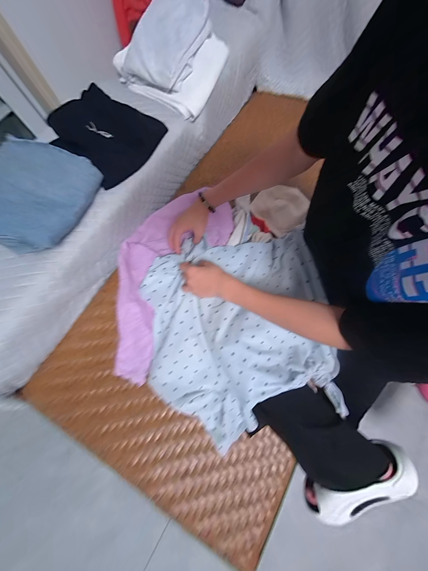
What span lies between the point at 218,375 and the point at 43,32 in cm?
185.9

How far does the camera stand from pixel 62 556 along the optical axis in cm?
73.3

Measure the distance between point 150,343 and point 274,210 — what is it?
0.546 metres

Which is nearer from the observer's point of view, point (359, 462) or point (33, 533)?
point (359, 462)

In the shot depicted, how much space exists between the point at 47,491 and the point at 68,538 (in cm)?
19.8

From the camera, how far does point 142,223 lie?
0.566 m

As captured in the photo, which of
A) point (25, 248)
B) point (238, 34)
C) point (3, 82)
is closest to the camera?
point (25, 248)

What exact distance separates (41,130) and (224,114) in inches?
42.71

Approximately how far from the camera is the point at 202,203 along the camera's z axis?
1.374 feet

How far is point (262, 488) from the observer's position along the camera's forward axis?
433 millimetres

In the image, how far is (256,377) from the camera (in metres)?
0.385

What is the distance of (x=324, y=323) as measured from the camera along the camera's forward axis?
27.6cm

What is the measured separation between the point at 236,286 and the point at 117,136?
19.36 inches

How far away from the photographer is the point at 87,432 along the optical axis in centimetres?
45.0

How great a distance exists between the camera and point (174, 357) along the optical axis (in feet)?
1.443

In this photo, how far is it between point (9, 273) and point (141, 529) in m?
1.098

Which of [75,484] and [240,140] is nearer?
[240,140]

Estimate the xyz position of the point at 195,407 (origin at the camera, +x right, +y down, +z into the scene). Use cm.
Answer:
(-4.3, 29.1, 43.3)

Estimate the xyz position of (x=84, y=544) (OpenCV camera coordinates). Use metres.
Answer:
(-0.530, 1.059, 0.744)

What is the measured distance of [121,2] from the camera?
841 millimetres

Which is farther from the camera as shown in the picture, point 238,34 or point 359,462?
point 238,34

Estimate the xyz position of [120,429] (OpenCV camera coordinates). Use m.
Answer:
(-0.231, 0.358, 0.452)

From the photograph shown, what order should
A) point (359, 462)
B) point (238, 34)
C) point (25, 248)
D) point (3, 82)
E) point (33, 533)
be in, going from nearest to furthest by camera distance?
point (25, 248), point (359, 462), point (238, 34), point (33, 533), point (3, 82)
